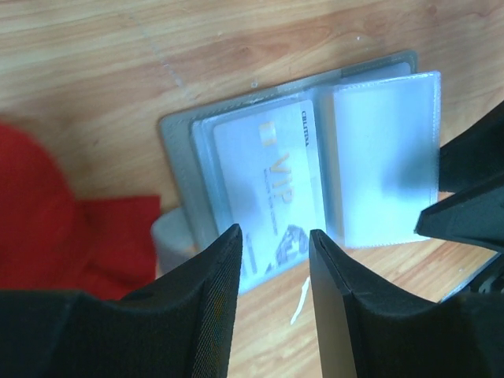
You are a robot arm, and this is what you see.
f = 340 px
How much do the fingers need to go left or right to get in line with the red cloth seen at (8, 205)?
82 millimeters to the left
